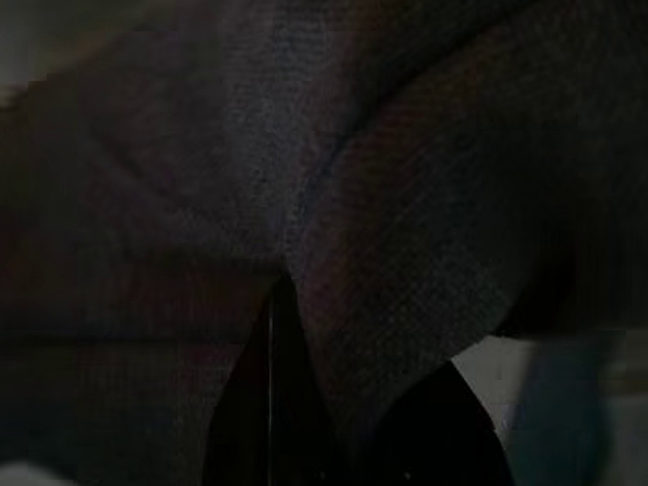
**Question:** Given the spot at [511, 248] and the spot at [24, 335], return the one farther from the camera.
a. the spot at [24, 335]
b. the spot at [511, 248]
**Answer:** a

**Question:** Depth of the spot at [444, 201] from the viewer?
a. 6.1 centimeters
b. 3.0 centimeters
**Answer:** a

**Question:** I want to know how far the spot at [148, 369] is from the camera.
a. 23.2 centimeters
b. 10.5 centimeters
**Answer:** b

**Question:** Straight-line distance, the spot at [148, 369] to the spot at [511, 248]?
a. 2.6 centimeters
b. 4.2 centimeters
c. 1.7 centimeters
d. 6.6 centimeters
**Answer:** d

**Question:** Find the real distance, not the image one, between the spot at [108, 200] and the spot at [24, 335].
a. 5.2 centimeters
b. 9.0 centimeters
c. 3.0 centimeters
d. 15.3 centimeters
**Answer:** c

